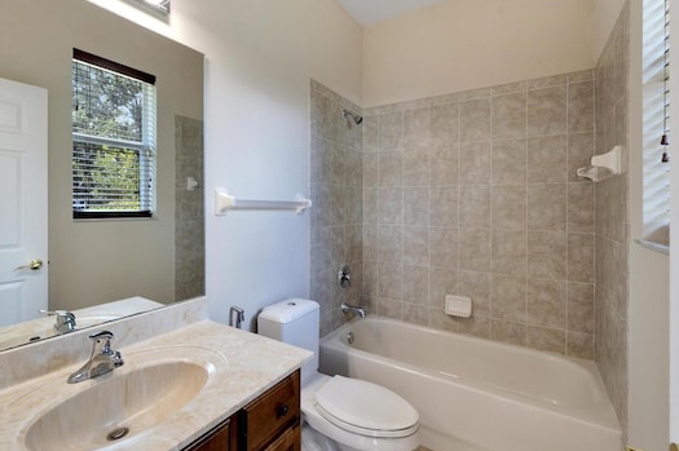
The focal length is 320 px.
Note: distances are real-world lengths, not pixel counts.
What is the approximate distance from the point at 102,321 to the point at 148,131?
0.69m

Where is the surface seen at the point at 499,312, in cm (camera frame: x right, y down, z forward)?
(107, 58, 229)

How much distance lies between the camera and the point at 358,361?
6.52ft

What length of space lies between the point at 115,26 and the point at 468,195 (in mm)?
2184

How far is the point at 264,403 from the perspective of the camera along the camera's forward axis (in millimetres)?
872

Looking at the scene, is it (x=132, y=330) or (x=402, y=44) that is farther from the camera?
(x=402, y=44)

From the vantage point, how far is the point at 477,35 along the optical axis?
7.38ft

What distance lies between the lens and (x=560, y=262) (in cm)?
212

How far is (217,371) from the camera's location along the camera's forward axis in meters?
0.91

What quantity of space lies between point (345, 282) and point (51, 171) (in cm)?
186

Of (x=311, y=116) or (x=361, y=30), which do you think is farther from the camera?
(x=361, y=30)

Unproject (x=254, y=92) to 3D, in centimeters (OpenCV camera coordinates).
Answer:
(-44, -68, 157)

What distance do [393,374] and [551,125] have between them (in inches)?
70.9

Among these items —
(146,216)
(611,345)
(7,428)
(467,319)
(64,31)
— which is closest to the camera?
(7,428)

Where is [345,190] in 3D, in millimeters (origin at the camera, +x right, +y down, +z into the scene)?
(35, -272, 2445)

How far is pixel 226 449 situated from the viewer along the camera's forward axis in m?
0.76

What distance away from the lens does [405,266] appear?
2558 mm

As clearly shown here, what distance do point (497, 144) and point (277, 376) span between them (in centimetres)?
207

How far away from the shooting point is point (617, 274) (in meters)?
1.52

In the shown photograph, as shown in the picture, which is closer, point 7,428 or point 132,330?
point 7,428

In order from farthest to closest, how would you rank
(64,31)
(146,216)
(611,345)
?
(611,345), (146,216), (64,31)

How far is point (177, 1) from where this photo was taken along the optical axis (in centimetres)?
117

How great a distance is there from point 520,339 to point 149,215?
2332 millimetres
